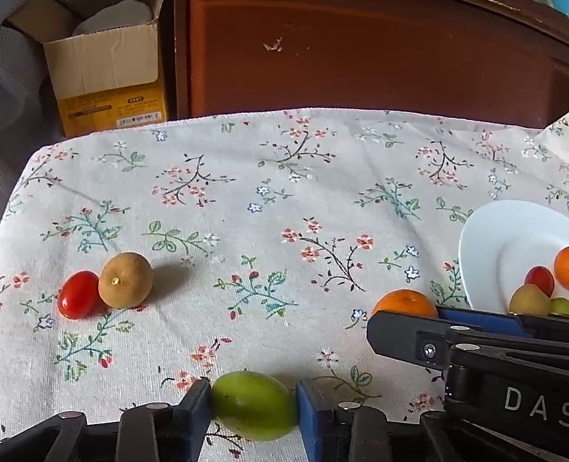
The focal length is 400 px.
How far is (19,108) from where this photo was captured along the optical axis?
35.8 centimetres

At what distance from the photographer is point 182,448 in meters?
0.093

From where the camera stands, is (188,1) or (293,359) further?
(188,1)

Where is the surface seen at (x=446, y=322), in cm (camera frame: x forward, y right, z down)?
(13.9, 6.1, 3.2)

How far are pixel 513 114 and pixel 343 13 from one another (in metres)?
0.233

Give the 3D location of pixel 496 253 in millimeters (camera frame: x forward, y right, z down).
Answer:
(242, 142, 10)

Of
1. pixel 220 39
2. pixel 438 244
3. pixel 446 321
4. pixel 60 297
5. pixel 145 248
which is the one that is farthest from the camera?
pixel 220 39

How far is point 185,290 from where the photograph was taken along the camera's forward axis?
0.202 metres

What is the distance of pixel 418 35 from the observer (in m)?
0.304

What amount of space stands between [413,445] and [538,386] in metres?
0.036

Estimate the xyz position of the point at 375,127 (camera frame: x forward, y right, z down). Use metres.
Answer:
(0.337, 0.080, -0.092)

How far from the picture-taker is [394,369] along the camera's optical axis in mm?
182

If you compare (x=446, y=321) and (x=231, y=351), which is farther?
(x=231, y=351)

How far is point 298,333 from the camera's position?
19.1cm

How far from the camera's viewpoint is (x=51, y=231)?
219mm

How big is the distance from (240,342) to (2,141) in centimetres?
37.0

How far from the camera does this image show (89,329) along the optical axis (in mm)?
177

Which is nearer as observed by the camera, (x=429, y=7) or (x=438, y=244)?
(x=438, y=244)

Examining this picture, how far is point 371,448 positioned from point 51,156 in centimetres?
29.4

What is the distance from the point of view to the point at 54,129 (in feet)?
1.397

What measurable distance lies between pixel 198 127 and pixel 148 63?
0.492 ft

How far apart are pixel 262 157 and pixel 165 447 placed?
23.3cm

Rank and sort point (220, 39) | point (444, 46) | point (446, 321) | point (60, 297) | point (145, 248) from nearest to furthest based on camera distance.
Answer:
point (446, 321)
point (60, 297)
point (145, 248)
point (220, 39)
point (444, 46)
